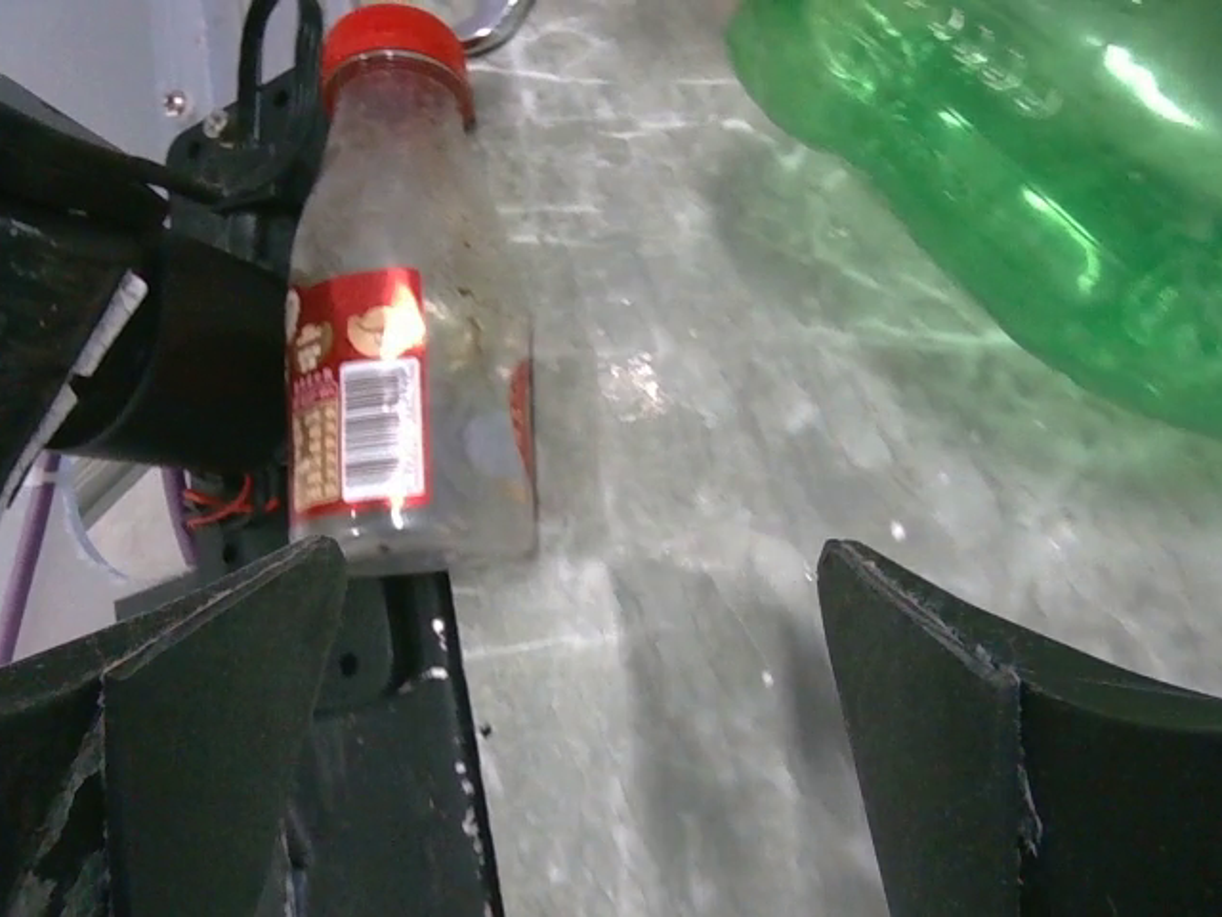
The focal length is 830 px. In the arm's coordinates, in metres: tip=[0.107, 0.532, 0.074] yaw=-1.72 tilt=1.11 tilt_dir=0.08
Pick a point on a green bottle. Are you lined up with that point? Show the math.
Green bottle: at (1129, 161)
Where the gripper would land if it went straight down: (692, 573)
Offset right in the picture ~ 0.094 m
Offset up in the picture ~ 0.064 m
Picture right, in the arm's axes = (cos(yaw), sin(yaw)) = (cos(-1.72), sin(-1.72)) = (-0.149, -0.989)
Picture up, in the arm's axes = (-sin(yaw), cos(yaw)) = (0.989, -0.149)
Move = offset right * picture right + offset up * picture up = 0.094 * (-0.149, -0.989) + 0.064 * (0.989, -0.149) = (0.049, -0.103) m
Goal = tip + move = (0.107, 0.532) + (0.049, -0.103) = (0.156, 0.429) m
Distance to move = sqrt(0.049**2 + (-0.103)**2) = 0.114 m
Lined up (within 0.02 m)? 0.114 >= 0.02, so no
